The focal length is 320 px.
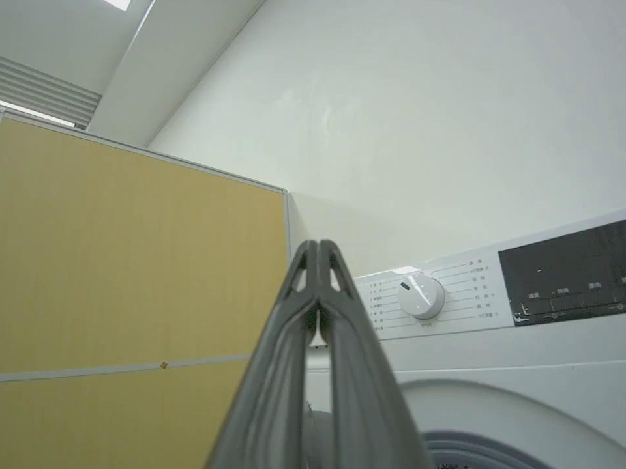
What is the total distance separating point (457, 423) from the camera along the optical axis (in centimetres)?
36.9

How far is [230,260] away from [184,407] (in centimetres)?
47.6

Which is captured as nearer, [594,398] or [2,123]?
[594,398]

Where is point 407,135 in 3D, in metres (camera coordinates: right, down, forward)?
(0.309, -0.327, 1.049)

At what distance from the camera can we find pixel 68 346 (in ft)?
2.585

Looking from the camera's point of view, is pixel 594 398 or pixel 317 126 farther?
pixel 317 126

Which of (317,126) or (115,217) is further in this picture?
(317,126)

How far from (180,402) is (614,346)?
100.4 cm

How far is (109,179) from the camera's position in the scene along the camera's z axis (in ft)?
3.124

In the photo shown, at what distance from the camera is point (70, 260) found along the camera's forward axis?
2.740ft

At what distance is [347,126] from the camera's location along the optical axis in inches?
48.49

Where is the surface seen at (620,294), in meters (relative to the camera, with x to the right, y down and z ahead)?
(0.278, 0.054, 0.279)

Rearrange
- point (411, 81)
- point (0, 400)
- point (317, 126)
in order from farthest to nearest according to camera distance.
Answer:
point (317, 126) > point (411, 81) > point (0, 400)

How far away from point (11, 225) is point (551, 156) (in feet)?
4.188

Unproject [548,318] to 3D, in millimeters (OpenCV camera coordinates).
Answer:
(236, 85, 316)

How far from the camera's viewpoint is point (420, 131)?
1.017 metres

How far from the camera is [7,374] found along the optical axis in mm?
696

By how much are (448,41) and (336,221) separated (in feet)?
2.202

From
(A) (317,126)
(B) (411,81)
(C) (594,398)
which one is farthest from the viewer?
(A) (317,126)

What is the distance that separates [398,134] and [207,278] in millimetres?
805

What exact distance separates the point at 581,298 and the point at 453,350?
14.1cm

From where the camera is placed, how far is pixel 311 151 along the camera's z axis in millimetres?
1367

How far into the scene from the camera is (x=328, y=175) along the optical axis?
128.8 cm
